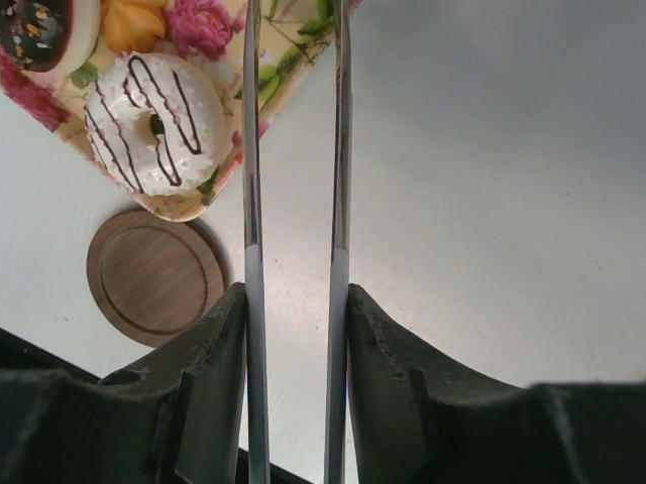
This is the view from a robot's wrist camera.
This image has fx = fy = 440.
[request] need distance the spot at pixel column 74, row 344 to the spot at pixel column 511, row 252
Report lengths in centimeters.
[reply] 27.6 cm.
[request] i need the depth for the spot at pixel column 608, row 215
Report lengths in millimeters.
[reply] 216 mm.
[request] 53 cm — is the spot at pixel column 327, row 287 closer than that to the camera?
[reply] Yep.
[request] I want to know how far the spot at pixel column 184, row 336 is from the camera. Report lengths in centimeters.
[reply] 9.6 cm.
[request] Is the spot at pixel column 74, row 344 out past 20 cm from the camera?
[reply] Yep.
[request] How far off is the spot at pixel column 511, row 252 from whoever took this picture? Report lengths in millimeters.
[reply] 227 mm.
